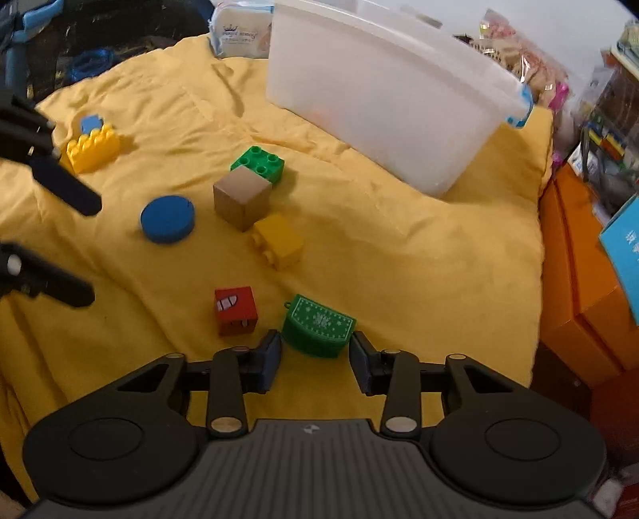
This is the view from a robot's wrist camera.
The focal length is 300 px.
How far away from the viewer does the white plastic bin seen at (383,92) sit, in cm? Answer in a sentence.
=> The white plastic bin seen at (383,92) sits 22.5 centimetres from the camera.
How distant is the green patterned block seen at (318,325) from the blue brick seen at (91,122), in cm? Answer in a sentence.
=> The green patterned block seen at (318,325) lies at a distance from the blue brick seen at (91,122) of about 28.1 centimetres.
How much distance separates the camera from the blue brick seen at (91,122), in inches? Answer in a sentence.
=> Along the camera's viewing axis, the blue brick seen at (91,122) is 7.8 inches out.
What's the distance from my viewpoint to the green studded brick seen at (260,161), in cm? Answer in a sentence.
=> Seen from the camera, the green studded brick seen at (260,161) lies at a depth of 21.7 centimetres.
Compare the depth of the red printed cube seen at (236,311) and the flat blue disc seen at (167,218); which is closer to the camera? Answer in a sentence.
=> In this photo, of the red printed cube seen at (236,311) and the flat blue disc seen at (167,218), the one closer to the camera is the red printed cube.
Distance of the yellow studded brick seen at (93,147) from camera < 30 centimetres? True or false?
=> True
